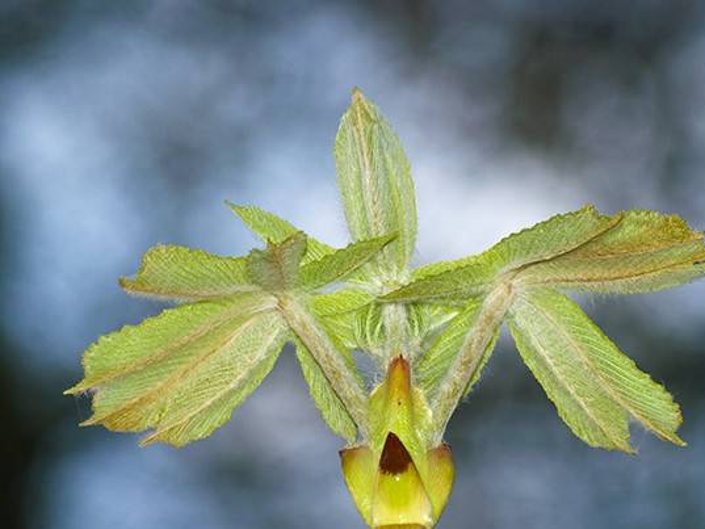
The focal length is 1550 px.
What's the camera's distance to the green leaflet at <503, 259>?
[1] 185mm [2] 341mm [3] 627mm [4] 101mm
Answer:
1
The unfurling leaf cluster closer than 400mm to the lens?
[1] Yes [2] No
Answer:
1
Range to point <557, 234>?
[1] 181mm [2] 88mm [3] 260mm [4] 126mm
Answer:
1
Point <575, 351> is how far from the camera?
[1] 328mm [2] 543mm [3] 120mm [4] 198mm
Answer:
4
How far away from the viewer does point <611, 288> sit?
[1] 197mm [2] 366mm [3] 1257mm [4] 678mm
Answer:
1
